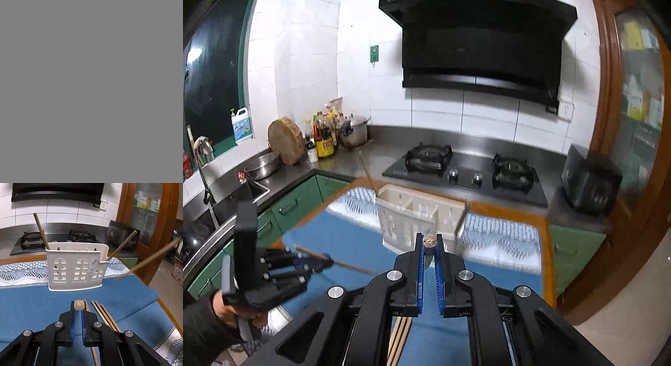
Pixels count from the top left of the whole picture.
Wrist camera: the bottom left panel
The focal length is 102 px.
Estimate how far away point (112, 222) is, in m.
0.839
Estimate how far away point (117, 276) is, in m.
0.437
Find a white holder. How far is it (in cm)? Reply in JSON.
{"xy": [76, 269], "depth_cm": 28.9}
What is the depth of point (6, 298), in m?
0.266
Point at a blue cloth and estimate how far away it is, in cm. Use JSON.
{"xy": [20, 304], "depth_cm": 26.2}
